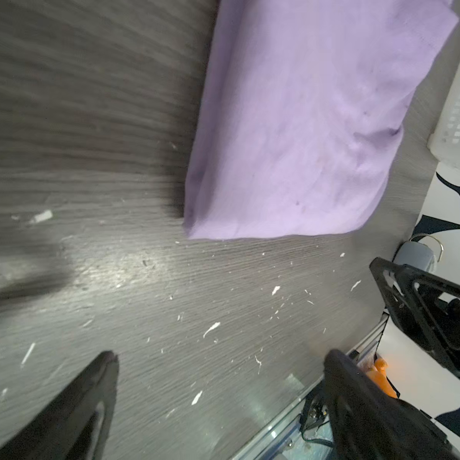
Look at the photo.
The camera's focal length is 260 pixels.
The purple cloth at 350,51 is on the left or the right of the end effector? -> right
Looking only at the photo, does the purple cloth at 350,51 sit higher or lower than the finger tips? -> higher
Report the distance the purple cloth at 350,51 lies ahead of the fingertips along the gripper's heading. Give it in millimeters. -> about 140 mm
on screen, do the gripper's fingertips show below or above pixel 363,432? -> above
